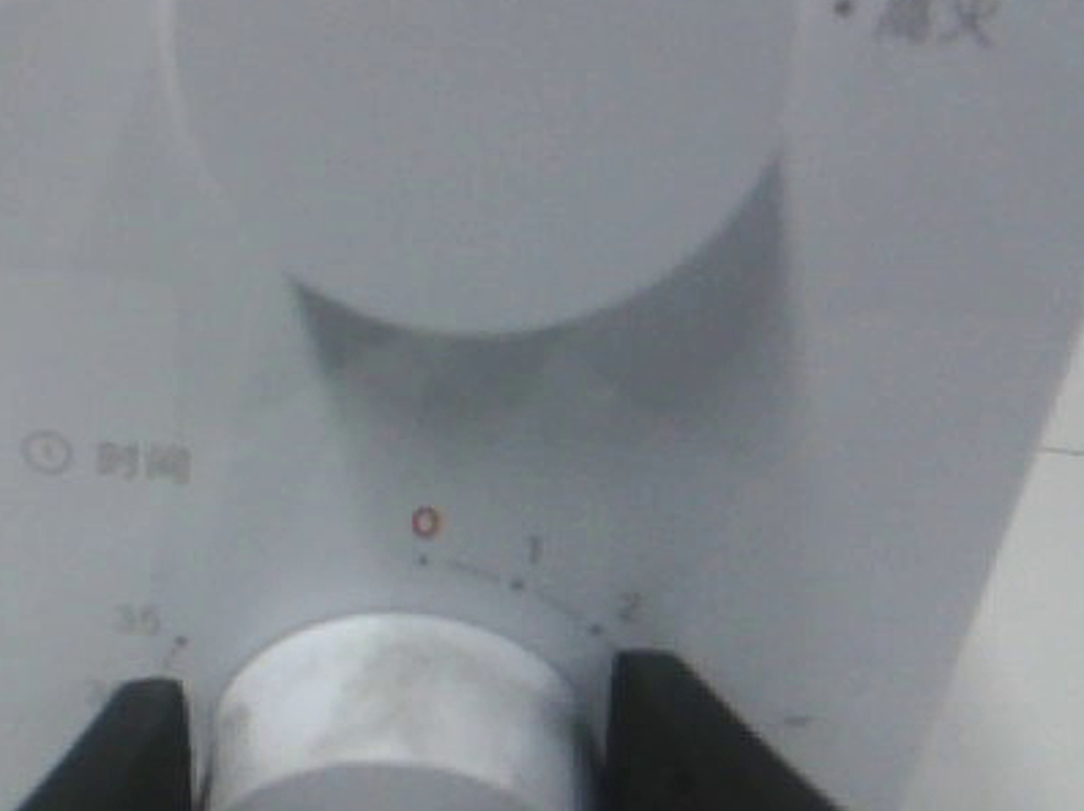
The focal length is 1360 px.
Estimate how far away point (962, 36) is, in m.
0.09
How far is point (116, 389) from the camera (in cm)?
11.1
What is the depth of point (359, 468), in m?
0.11
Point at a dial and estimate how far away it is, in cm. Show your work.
Pixel: (481, 50)
Endpoints: (173, 69), (787, 69)
Size in pixels = 787 - 173 = 614 px
Actual size ≈ 3.5 cm
Distance = focal length · actual size / size in pixels = 1360 · 3.5 / 614 = 7.8 cm
